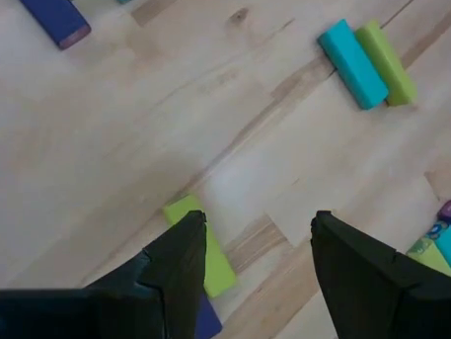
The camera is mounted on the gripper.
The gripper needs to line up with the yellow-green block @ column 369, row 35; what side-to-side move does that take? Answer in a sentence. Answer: It's 0.102 m to the right.
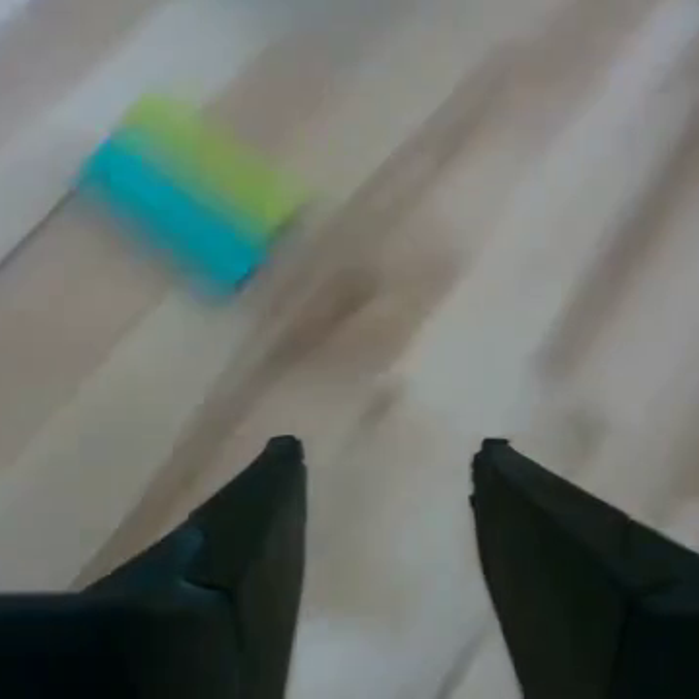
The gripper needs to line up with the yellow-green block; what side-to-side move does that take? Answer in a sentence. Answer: It's 0.062 m to the left.
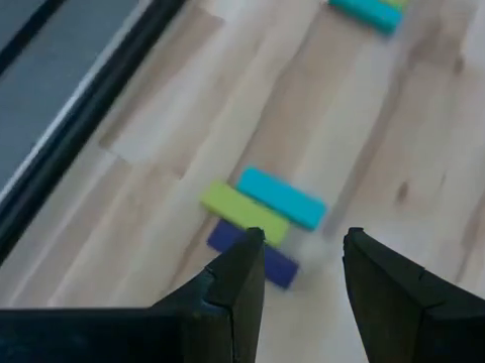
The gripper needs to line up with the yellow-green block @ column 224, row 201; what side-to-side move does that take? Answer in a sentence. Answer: It's 0.053 m to the left.
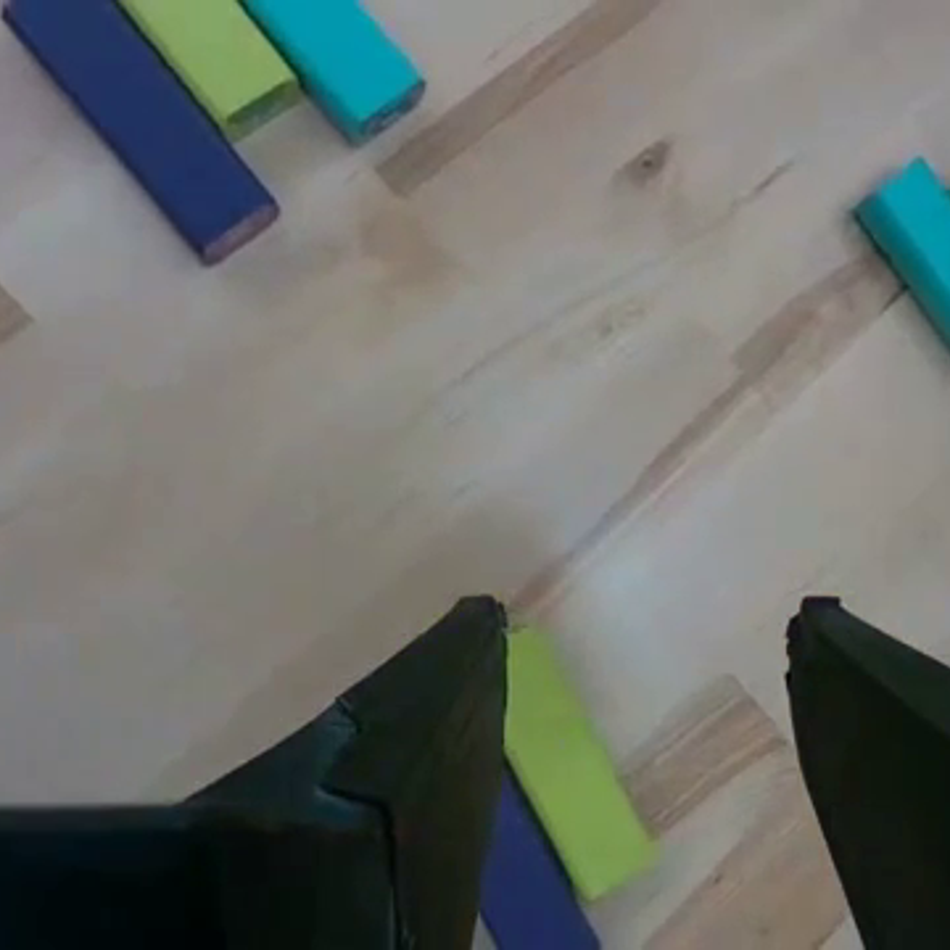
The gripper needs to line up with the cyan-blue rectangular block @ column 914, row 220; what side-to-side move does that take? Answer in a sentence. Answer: It's 0.095 m to the right.
